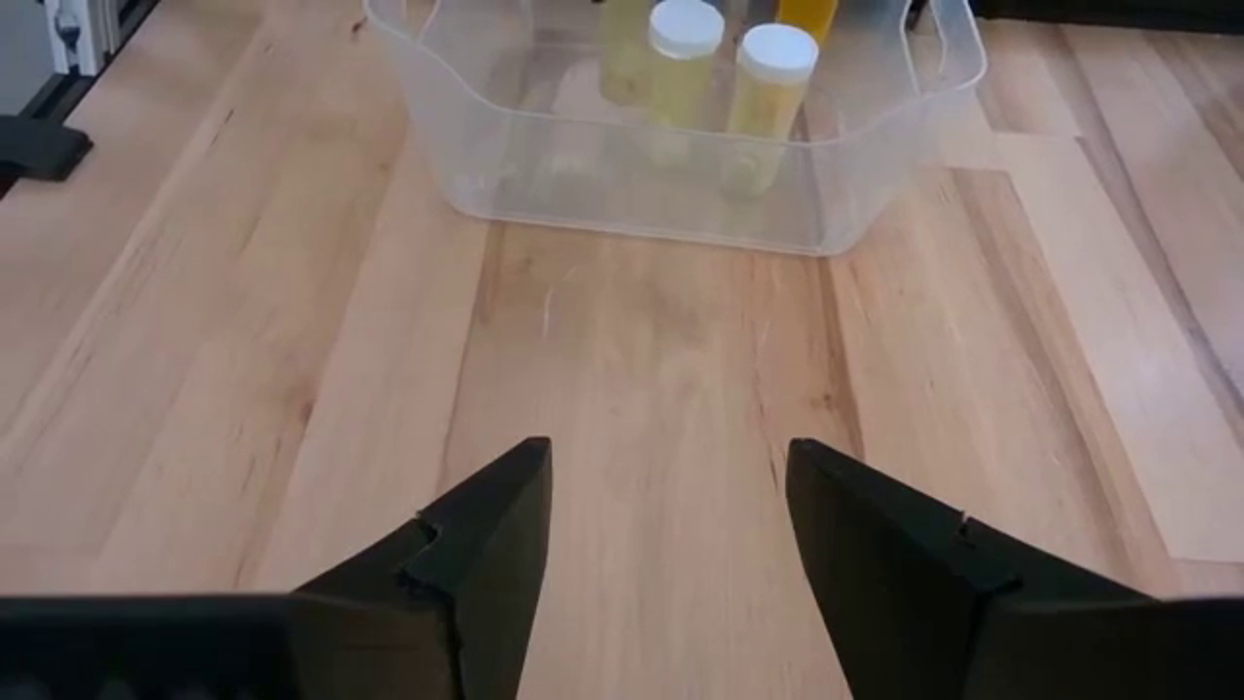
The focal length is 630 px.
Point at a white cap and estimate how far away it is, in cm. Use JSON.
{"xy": [780, 49], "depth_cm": 21.7}
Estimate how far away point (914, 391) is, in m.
0.224
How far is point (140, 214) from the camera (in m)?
0.249
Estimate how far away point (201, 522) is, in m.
0.187
